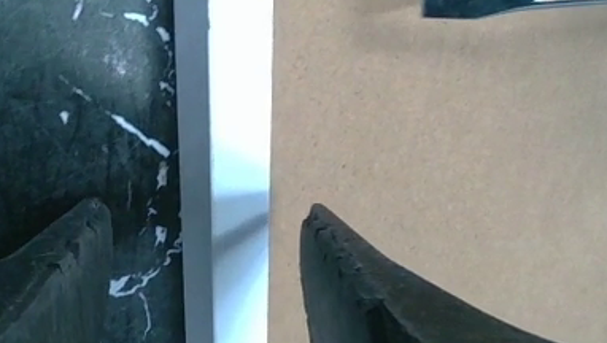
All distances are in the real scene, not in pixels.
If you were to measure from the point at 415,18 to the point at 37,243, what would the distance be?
106 millimetres

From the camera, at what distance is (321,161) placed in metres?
0.168

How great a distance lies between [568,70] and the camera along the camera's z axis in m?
0.219

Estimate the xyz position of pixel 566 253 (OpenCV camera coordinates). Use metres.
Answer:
(0.092, 0.028, 0.258)

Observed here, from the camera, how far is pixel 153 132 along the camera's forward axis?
0.148 m

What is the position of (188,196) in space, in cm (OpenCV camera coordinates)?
(-2.7, 0.6, 15.6)

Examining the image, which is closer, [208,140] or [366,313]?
[366,313]

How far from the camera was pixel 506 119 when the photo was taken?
0.208m

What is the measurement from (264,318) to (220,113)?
57mm

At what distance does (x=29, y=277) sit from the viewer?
0.094 meters

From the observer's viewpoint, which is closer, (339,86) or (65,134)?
(65,134)

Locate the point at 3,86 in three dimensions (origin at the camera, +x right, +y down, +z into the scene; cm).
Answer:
(-5.7, -1.6, 12.4)

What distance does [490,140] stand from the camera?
0.207 m

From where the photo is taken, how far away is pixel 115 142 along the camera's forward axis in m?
0.143

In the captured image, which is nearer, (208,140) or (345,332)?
(345,332)

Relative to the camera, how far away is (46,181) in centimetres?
13.6

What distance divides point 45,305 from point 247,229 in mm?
74

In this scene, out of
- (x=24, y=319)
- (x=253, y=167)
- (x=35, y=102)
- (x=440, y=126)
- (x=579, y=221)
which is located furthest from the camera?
(x=579, y=221)

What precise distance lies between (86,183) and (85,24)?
34 mm

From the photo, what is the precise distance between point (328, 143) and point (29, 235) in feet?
0.237

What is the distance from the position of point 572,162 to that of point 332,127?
0.108 metres

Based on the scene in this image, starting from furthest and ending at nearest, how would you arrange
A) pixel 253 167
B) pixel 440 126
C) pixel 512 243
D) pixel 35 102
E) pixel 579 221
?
pixel 579 221
pixel 512 243
pixel 440 126
pixel 253 167
pixel 35 102

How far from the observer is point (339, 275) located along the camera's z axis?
103mm
